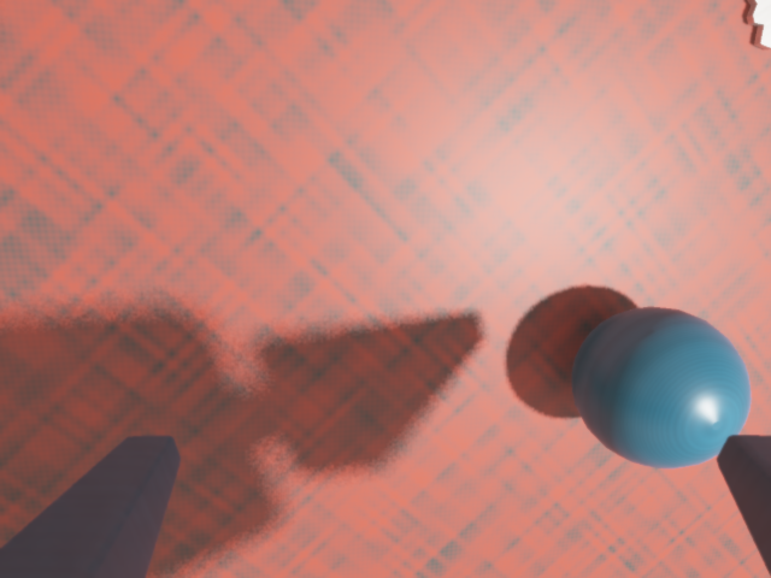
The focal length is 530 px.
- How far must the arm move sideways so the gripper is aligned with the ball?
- 1.9 in right.
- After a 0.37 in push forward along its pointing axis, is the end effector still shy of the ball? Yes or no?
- Yes.
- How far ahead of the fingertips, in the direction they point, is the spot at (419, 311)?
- Approx. 2.0 in.
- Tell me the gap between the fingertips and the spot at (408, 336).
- Approx. 1.9 in.
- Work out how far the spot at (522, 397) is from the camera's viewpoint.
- Approx. 5.9 in.
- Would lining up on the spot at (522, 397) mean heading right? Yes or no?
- Yes.
